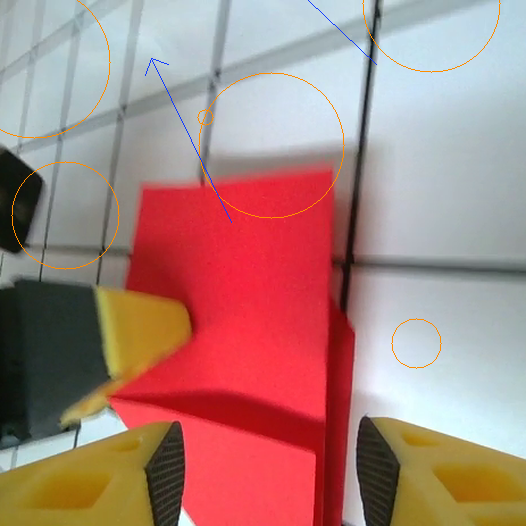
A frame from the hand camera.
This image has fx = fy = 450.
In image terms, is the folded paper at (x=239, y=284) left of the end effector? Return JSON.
{"answer": true}
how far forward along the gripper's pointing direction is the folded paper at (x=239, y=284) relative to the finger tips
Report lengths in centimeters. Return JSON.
{"answer_cm": 9.5}
